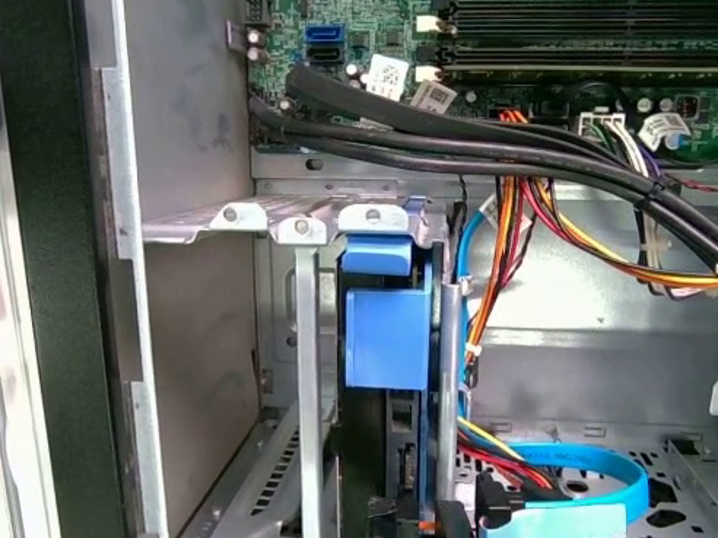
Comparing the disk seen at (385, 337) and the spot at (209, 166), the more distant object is the spot at (209, 166).
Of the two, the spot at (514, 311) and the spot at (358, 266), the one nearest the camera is the spot at (358, 266).
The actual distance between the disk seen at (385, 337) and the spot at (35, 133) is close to 4 inches.
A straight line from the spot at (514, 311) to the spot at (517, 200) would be 4 inches long.
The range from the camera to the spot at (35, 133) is 5 inches.
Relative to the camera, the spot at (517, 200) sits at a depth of 9 inches.
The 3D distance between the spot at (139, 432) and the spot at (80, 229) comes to 2 inches.
